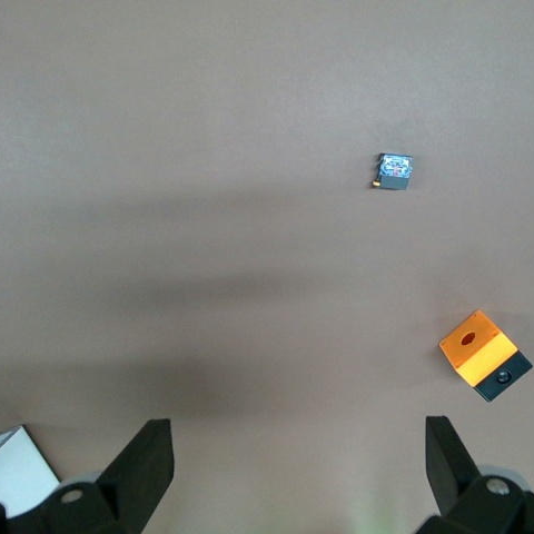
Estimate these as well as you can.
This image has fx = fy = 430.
### How much farther forward along the gripper's axis is the orange-capped switch than the fingertips? Reply in plain English.
The forward offset of the orange-capped switch from the gripper's fingertips along the approach axis is 33.9 centimeters.

### From the jaws, how far left or right is the orange-capped switch? Reply in plain English.
Lining my fingers up with the orange-capped switch takes a sideways move of 19.4 centimeters to the right.

